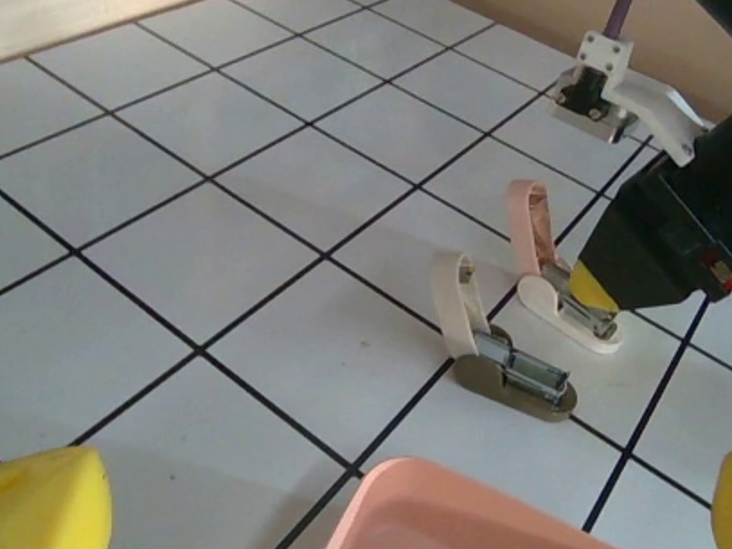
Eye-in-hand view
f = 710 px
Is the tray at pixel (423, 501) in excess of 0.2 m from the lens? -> yep
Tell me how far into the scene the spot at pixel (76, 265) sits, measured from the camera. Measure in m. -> approx. 0.399 m
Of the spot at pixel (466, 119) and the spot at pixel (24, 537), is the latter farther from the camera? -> nope
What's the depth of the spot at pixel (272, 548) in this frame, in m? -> approx. 0.305 m
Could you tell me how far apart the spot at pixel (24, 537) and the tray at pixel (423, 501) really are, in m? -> approx. 0.245 m
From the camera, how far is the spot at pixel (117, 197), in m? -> approx. 0.443 m
